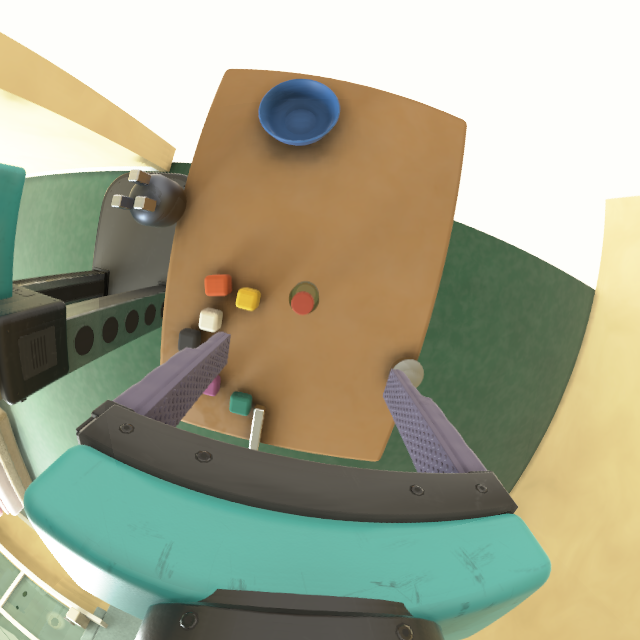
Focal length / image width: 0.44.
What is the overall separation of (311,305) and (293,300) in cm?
2.0

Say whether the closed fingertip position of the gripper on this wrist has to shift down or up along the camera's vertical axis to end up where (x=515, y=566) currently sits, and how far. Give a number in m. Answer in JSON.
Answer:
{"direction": "down", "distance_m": 0.023}

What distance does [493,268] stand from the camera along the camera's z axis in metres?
1.17

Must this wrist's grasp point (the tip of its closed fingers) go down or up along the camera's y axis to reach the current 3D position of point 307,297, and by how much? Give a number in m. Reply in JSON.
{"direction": "up", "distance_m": 0.058}

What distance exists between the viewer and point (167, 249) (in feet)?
2.85

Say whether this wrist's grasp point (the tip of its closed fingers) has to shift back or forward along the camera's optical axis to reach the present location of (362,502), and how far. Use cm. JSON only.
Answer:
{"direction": "back", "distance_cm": 14.6}

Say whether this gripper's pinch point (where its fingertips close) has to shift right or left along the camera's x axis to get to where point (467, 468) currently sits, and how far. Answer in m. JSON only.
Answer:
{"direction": "right", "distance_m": 0.068}

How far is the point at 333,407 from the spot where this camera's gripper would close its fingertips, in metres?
0.24

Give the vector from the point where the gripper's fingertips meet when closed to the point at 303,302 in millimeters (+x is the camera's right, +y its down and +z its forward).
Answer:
(-9, -53, 88)

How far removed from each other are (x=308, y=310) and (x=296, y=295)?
0.066 ft

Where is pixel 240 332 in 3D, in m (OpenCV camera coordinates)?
(-0.113, 0.018, 0.391)

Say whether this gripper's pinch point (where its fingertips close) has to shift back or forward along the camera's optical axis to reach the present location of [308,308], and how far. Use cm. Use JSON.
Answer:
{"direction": "forward", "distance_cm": 8.9}

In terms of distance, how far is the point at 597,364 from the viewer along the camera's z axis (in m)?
1.10

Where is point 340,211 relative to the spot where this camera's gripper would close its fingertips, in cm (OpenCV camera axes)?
(3.6, -18.1, 15.4)

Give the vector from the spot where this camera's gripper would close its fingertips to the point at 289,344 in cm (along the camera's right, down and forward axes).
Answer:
(-3.5, 0.0, 19.1)

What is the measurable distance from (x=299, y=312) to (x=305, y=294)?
2.0cm

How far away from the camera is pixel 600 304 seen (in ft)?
3.74

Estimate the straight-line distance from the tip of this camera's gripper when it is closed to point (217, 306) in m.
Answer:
0.23

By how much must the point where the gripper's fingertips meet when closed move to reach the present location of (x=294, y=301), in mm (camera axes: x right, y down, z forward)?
(-18, -54, 88)

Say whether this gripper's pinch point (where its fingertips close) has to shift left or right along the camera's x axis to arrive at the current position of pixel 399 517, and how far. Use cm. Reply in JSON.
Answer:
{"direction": "right", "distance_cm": 2.8}
